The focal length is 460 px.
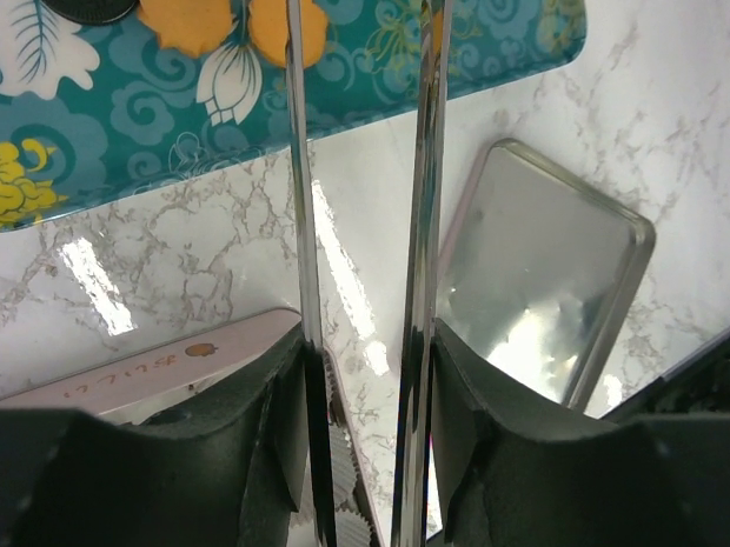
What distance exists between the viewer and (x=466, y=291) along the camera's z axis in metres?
0.326

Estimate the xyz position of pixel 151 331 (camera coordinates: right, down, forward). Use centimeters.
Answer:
(-11.8, 3.2, 25.5)

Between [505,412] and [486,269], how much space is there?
26.2 cm

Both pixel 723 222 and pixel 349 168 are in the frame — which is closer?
pixel 349 168

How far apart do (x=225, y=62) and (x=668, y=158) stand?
1.167 feet

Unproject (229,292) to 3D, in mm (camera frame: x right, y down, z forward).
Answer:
(-78, 11, 267)

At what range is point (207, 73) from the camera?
0.237 metres

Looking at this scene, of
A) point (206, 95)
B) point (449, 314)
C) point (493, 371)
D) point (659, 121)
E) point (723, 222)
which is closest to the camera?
point (493, 371)

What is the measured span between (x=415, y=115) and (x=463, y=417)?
0.782 feet

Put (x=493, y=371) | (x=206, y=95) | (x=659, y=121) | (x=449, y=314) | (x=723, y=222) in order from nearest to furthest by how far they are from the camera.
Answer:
(x=493, y=371) < (x=206, y=95) < (x=449, y=314) < (x=659, y=121) < (x=723, y=222)

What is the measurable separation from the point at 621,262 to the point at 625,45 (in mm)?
169

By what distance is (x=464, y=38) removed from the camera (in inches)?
11.24

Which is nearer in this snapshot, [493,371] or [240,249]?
[493,371]

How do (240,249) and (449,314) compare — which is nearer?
(240,249)

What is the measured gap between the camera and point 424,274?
117 mm

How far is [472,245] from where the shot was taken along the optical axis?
12.63 inches

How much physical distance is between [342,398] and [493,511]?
0.219 meters

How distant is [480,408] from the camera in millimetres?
78

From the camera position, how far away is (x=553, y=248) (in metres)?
0.349

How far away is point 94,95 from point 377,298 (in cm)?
19.0

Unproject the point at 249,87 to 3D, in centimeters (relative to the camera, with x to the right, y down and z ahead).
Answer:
(-6.2, -9.9, 24.6)

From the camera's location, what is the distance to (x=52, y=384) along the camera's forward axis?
237 millimetres

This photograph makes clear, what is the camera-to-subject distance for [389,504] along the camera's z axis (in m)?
0.338
